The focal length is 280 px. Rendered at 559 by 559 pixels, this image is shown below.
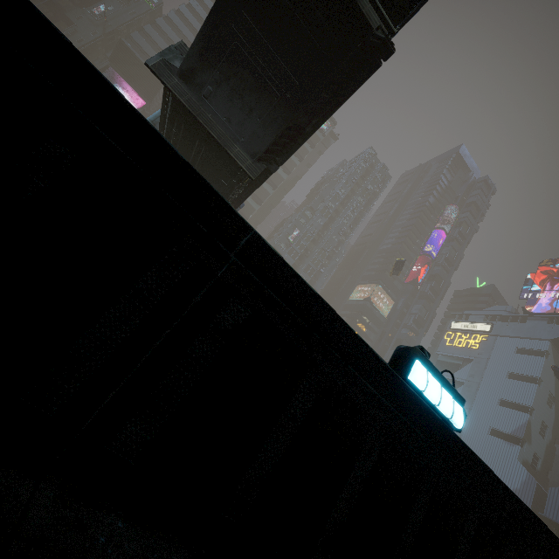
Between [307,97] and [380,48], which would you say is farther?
[307,97]

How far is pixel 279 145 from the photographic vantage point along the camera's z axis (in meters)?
11.3

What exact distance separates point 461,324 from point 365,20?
78.6 m

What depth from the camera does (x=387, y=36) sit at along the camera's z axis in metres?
8.83

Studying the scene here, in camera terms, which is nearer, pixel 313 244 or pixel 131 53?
pixel 131 53

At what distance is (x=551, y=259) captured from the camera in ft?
218

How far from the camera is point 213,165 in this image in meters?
13.6

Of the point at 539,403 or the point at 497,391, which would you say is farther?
the point at 497,391

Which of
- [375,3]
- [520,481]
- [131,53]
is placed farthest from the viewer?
[131,53]

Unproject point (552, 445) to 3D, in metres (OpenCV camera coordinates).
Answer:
(50.93, 30.89, 52.16)

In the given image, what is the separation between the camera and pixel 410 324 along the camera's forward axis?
253 feet

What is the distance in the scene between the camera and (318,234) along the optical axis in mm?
72938

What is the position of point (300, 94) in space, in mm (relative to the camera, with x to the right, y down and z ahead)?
(738, -6640, 10047)

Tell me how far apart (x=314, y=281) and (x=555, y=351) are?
50376mm

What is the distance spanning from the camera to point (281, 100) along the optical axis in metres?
10.3

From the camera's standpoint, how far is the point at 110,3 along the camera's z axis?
51969 millimetres

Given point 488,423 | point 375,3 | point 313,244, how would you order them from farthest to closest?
point 313,244, point 488,423, point 375,3

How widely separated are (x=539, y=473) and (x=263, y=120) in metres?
72.6

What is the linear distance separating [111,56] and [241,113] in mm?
58004

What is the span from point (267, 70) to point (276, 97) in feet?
2.81

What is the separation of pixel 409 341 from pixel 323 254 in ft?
110

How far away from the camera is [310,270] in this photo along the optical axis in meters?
69.3

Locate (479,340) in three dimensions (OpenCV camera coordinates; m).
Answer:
(46.73, 14.21, 65.44)
